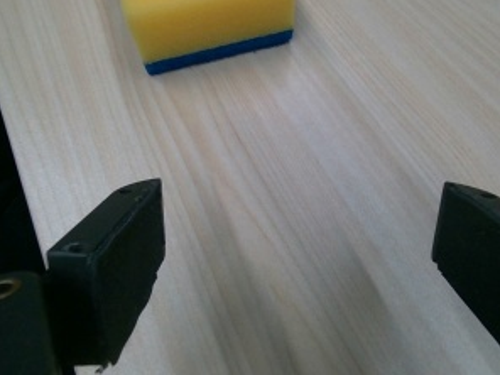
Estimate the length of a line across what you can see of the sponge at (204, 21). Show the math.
Physical span ~ 6.9 cm
Endpoints: (127, 21), (293, 21)
Span in the image = 293 - 127 = 166 px
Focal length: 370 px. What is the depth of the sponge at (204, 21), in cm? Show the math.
Distance = focal length * physical span / span in the image = 370 * 6.9 / 166 = 15.4 cm
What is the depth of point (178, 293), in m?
0.126
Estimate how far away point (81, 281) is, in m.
0.062
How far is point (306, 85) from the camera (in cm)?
16.2
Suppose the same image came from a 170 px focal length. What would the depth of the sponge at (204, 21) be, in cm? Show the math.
Distance = focal length * physical span / span in the image = 170 * 6.9 / 166 = 7.1 cm
